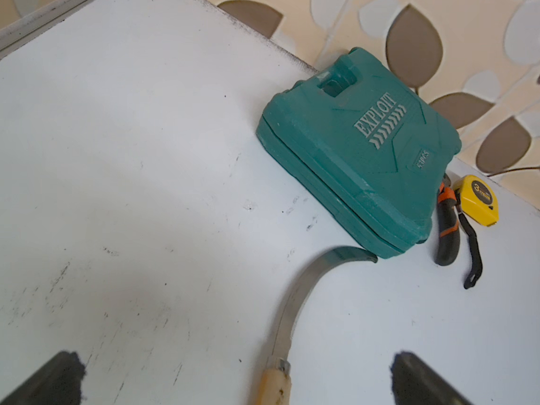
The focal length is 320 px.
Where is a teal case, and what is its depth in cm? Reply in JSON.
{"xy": [368, 147], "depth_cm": 32.4}
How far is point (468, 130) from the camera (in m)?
0.510
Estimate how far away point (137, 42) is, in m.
0.362
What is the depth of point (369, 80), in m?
0.408
